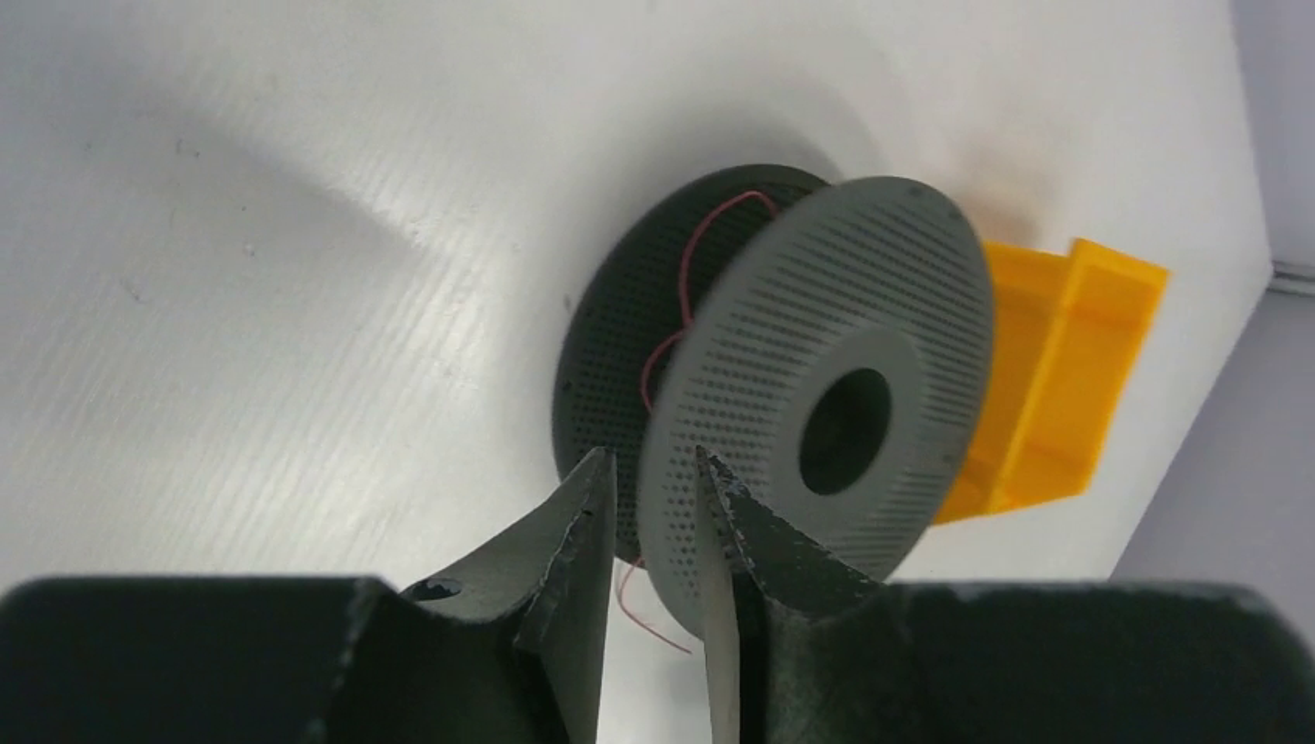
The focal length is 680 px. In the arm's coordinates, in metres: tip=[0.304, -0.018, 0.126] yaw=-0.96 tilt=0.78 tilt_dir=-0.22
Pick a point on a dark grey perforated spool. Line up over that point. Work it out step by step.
Dark grey perforated spool: at (838, 334)
Spot straight below the gripper: (469, 332)
Gap right in the image ≈ 0.111 m
Gap up in the image ≈ -0.003 m
Image right, in the arm's axes = (cos(yaw), sin(yaw)) = (cos(-0.96), sin(-0.96)) = (0.574, -0.819)
Image up, in the arm's axes = (-sin(yaw), cos(yaw)) = (0.819, 0.574)
Move = gap right * image right + gap up * image up = 0.111 * (0.574, -0.819) + (-0.003) * (0.819, 0.574) = (0.061, -0.093) m
Goal = tip + move = (0.304, -0.018) + (0.061, -0.093) = (0.365, -0.111) m
Distance to move = sqrt(0.061^2 + (-0.093)^2) = 0.111 m
Lined up already (within 0.02 m)? 0.111 >= 0.02, so no
